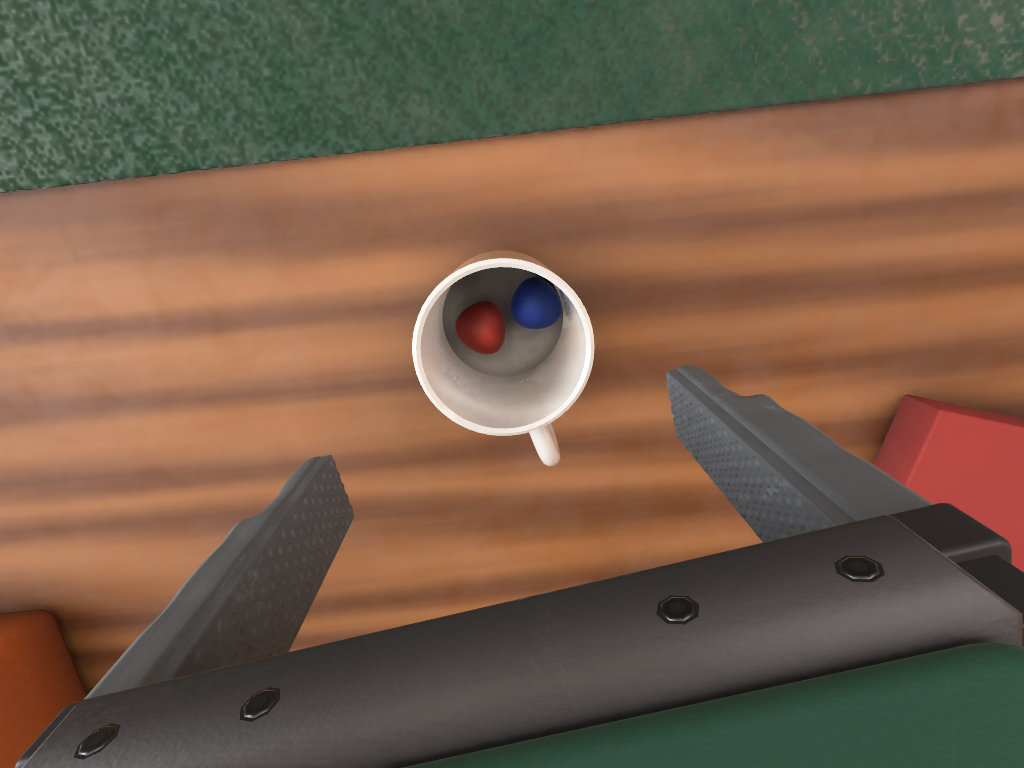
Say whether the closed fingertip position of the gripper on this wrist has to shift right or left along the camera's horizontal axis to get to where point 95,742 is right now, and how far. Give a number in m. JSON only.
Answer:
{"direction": "left", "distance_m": 0.048}

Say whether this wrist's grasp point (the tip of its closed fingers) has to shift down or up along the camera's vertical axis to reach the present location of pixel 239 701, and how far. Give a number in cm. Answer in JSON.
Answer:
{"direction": "down", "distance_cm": 1.8}

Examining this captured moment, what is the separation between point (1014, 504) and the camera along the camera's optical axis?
0.38 m

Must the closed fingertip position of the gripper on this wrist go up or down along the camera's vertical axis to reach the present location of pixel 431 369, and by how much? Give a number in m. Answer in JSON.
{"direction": "up", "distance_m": 0.028}

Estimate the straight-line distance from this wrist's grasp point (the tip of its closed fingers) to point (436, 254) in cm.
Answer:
20.5

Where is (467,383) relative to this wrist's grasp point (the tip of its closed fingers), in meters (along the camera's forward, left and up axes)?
(0.155, 0.025, 0.021)

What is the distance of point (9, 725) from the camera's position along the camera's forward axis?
38.0 cm

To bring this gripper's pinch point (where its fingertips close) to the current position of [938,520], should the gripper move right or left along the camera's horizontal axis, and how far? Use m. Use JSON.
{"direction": "right", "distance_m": 0.064}

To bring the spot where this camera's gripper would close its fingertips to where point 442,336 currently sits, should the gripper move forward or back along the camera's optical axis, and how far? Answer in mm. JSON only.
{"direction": "forward", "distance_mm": 169}

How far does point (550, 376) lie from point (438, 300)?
0.08 m

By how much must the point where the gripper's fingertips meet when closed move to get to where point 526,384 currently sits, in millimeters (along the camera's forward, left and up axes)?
(166, -11, 20)

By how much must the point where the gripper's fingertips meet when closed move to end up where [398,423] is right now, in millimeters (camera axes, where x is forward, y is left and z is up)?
(204, 76, -7)

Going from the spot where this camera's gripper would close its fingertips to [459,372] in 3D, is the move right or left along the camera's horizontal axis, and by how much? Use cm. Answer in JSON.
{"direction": "left", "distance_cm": 3.0}

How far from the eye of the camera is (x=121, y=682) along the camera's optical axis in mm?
95

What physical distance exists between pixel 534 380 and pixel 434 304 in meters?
0.10

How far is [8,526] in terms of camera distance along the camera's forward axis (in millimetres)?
406

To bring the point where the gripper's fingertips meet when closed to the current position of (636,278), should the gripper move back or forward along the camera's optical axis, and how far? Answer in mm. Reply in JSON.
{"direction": "forward", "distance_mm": 178}

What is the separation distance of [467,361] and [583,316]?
11.9 cm

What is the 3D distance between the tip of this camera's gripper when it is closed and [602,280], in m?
0.21

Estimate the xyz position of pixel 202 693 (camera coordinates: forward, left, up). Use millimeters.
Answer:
(71, 39, -39)
